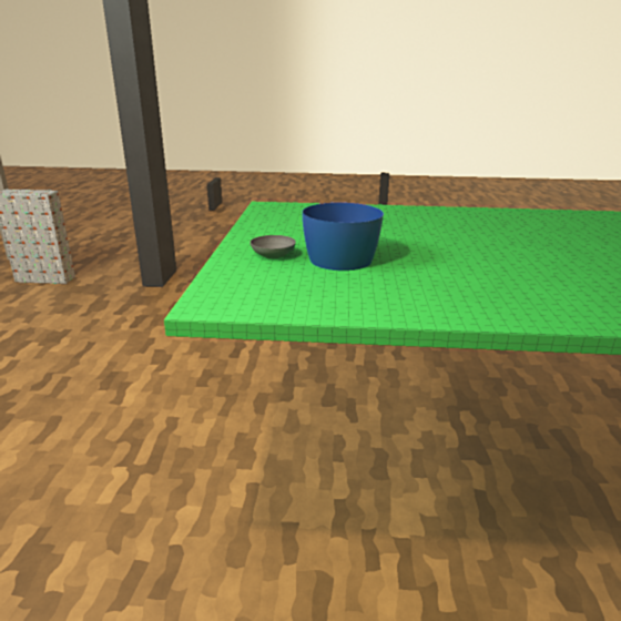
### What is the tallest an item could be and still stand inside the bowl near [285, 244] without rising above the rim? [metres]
0.025

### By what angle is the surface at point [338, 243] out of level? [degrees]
82

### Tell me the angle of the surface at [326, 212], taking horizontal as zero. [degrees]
86

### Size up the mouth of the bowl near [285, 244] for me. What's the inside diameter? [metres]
0.088

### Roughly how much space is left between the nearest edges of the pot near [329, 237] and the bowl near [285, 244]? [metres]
0.021

